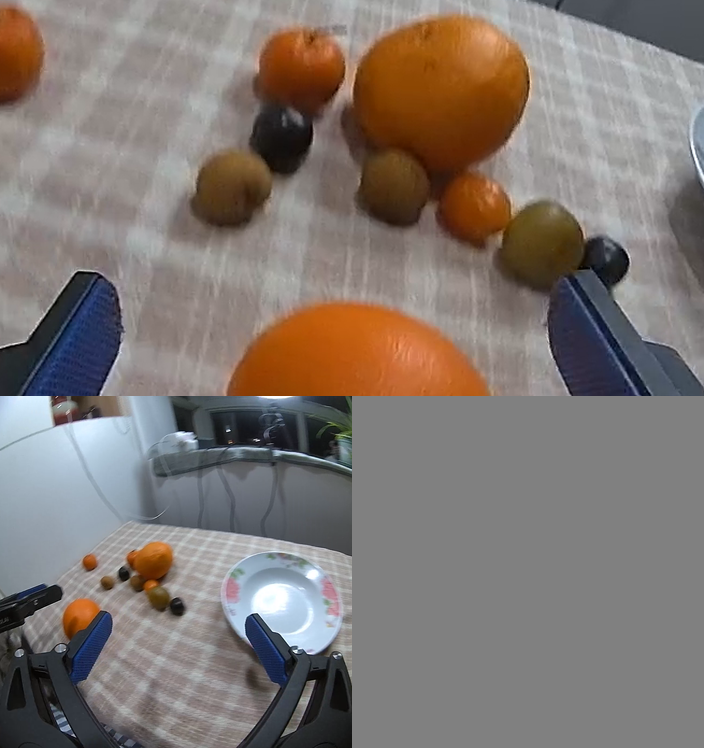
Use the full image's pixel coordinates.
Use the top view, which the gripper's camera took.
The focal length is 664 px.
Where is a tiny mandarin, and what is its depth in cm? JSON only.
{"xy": [474, 209], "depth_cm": 25.2}
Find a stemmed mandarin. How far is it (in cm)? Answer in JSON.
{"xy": [302, 66], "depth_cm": 27.6}
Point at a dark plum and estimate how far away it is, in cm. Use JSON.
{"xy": [283, 139], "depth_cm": 25.7}
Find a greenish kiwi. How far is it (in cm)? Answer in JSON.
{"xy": [541, 244], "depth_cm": 23.8}
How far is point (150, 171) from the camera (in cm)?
23.9
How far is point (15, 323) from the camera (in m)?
0.176
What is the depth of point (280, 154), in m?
0.257
